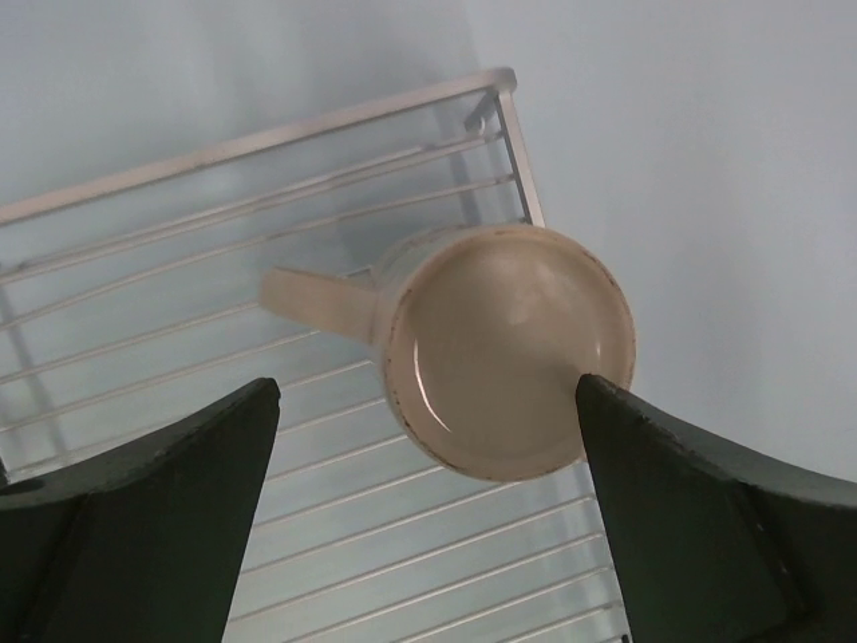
**Figure out whether the beige mug @ 486,320 lies left or right of the hand.**
right

**Say the depth of the beige mug @ 486,320. Answer in cm. Roughly is fine.**
15cm

**Give the distance from the end effector fingertips to the rack @ 131,322. Answer in cm. Roughly is fine.**
24cm

